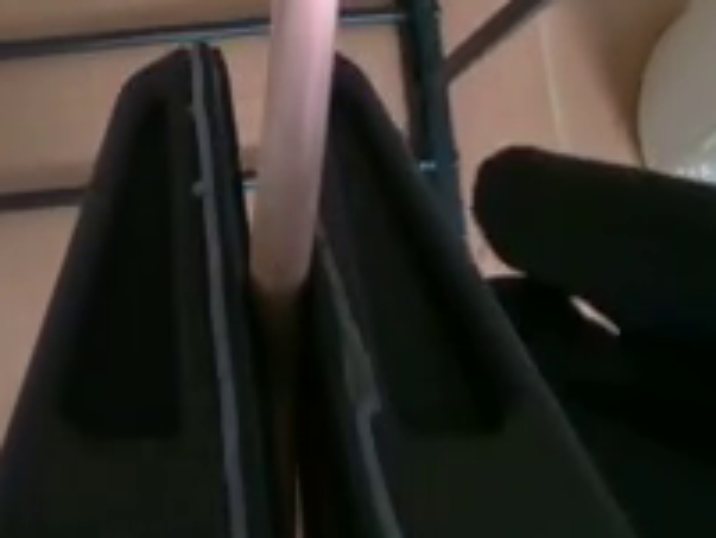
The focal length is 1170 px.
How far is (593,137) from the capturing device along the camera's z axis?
1.33 m

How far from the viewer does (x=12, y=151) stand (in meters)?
1.20

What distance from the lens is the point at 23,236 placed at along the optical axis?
3.893 feet

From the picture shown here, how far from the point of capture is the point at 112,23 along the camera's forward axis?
1225mm

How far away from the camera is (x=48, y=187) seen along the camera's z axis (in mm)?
1199

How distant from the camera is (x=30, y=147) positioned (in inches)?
47.26
